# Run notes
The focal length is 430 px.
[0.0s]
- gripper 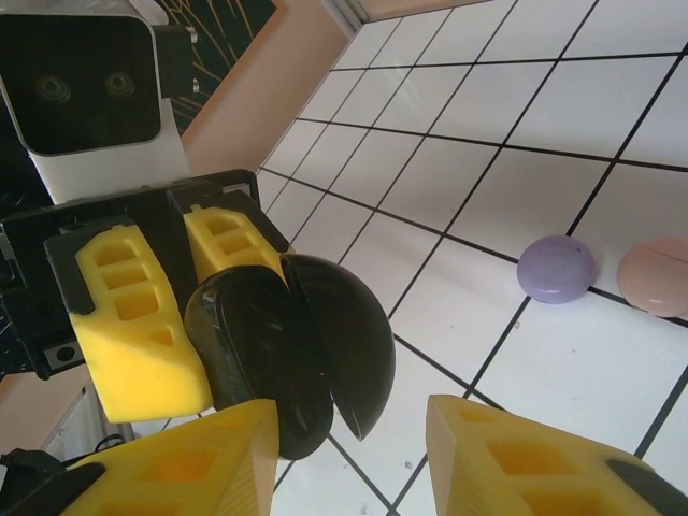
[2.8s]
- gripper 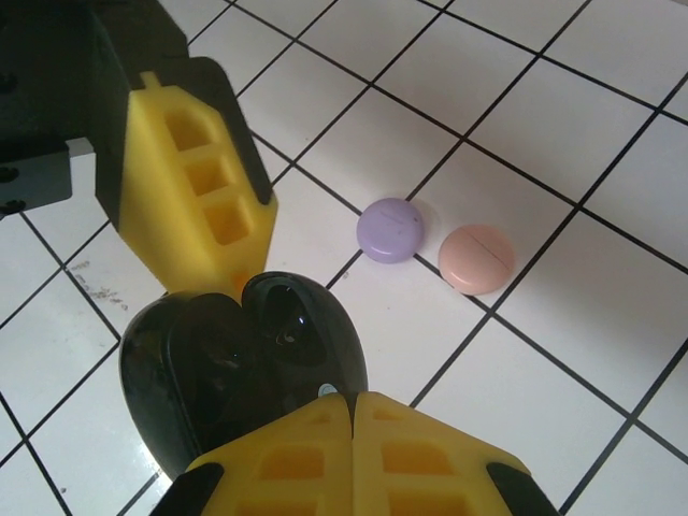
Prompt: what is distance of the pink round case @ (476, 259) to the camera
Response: 28.1 centimeters

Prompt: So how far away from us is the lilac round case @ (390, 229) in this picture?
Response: 30.0 centimeters

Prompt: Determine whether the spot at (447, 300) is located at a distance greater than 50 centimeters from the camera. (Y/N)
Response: N

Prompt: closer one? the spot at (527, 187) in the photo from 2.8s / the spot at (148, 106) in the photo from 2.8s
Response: The spot at (148, 106) in the photo from 2.8s

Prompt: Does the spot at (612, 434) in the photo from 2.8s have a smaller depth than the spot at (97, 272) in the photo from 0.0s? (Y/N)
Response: N

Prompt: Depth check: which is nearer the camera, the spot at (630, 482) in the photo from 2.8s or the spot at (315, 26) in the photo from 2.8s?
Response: The spot at (630, 482) in the photo from 2.8s

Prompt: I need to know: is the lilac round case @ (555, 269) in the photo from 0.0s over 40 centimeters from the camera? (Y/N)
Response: N

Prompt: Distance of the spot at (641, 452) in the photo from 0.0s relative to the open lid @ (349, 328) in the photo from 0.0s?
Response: 22.1 centimeters

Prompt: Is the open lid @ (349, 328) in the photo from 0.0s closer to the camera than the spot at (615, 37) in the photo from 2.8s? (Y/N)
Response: Y

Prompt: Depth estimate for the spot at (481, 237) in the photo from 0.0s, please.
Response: 35.7 centimeters

